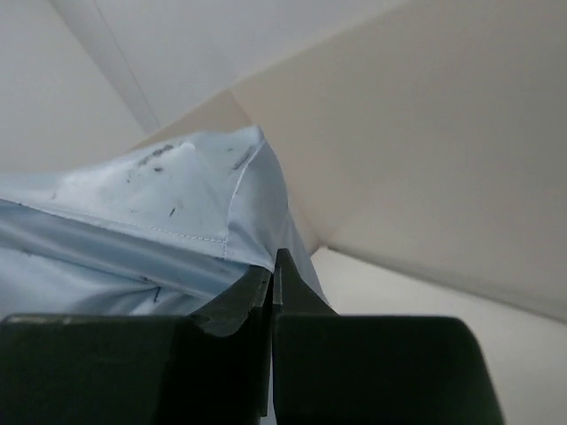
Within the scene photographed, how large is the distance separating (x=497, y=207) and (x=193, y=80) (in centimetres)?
87.8

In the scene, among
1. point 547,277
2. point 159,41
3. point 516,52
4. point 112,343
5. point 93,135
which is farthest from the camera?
point 93,135

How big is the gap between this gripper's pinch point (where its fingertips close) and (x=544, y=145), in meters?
0.406

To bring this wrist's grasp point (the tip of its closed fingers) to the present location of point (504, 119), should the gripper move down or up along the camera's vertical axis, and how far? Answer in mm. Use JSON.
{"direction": "up", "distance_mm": 128}

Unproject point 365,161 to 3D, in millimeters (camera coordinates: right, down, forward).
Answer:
(144, -93, 670)

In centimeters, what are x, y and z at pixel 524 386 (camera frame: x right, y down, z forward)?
(34.5, 26.2, 50.5)

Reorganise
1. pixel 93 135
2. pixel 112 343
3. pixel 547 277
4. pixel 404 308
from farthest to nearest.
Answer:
pixel 93 135 → pixel 404 308 → pixel 547 277 → pixel 112 343

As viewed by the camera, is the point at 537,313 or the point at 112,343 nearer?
the point at 112,343

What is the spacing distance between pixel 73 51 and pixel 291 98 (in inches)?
53.74

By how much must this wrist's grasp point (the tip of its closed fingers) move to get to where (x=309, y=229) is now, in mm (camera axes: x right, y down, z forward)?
(62, 42, 903)

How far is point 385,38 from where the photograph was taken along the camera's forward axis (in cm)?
47.1

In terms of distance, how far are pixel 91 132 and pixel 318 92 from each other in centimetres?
139.9

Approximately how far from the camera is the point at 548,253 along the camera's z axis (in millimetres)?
492

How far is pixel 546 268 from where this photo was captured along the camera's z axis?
0.512 meters

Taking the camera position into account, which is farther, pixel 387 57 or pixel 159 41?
pixel 159 41

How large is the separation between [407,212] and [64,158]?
1.575 metres

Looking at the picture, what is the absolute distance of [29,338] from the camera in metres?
0.032

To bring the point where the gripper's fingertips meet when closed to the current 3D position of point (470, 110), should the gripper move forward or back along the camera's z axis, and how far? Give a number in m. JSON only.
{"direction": "forward", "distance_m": 0.293}

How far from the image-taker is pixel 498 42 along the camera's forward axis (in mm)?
371

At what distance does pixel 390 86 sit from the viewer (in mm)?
513

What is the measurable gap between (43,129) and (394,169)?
1.593 metres

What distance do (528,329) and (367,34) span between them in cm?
53.8

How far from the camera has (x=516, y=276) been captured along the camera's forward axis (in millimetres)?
567

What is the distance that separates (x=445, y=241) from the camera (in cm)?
64.5

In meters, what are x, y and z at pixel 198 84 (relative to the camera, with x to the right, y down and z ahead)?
(-0.278, -0.373, 1.030)

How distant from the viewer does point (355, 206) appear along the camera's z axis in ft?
2.629

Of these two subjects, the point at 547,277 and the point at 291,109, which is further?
the point at 291,109
